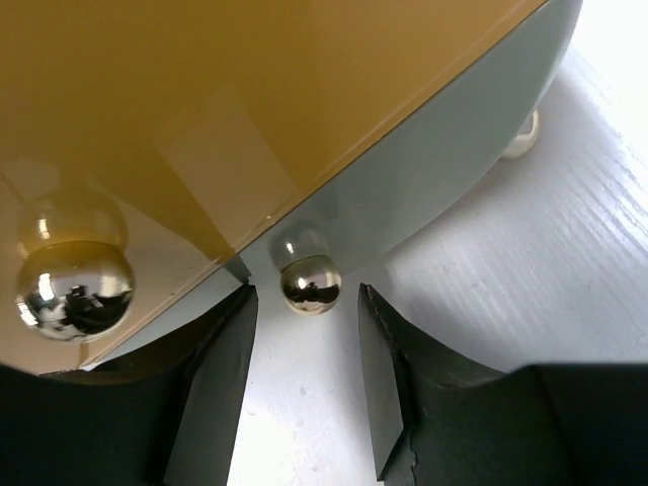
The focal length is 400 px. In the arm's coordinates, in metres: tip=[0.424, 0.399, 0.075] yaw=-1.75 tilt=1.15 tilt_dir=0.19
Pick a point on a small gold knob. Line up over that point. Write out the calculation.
Small gold knob: at (309, 284)
Spot straight below the gripper: (307, 293)
Error right in the picture ≈ 0.013 m
Error up in the picture ≈ 0.002 m
Picture right, in the arm's axes = (cos(yaw), sin(yaw)) = (cos(-1.75), sin(-1.75)) = (-0.178, -0.984)
Picture up, in the arm's axes = (-sin(yaw), cos(yaw)) = (0.984, -0.178)
Move = error right · picture right + error up · picture up = 0.013 · (-0.178, -0.984) + 0.002 · (0.984, -0.178) = (0.000, -0.013) m
Target = tip + move = (0.424, 0.399) + (0.000, -0.013) = (0.424, 0.386) m
Distance to move = √(0.000² + (-0.013)²) = 0.013 m
Already lined up (within 0.02 m)? 0.013 < 0.02, so yes
